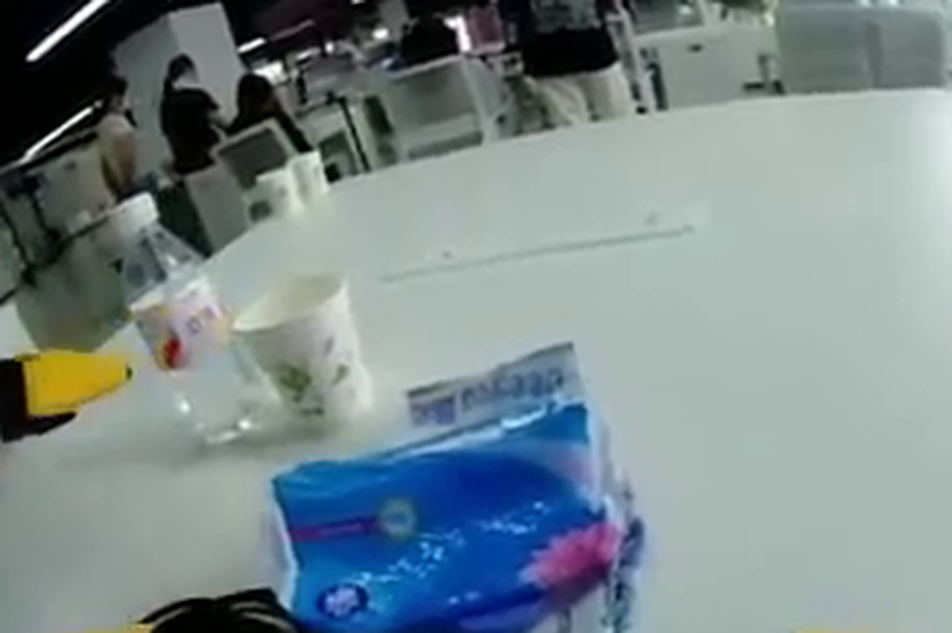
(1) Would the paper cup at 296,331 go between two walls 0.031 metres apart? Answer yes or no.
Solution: no
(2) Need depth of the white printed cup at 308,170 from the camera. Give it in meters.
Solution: 1.097 metres
